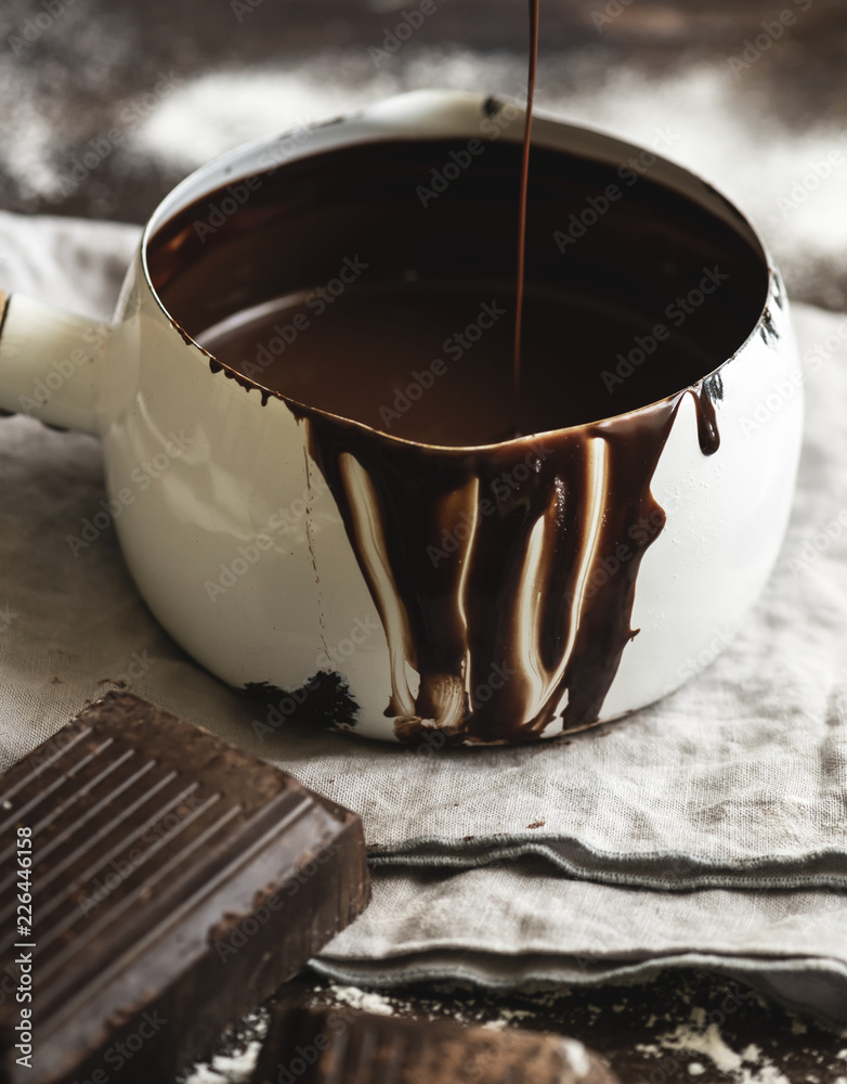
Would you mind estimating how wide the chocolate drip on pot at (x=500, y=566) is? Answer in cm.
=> 6.3 cm.
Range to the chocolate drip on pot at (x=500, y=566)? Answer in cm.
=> 40.6 cm.
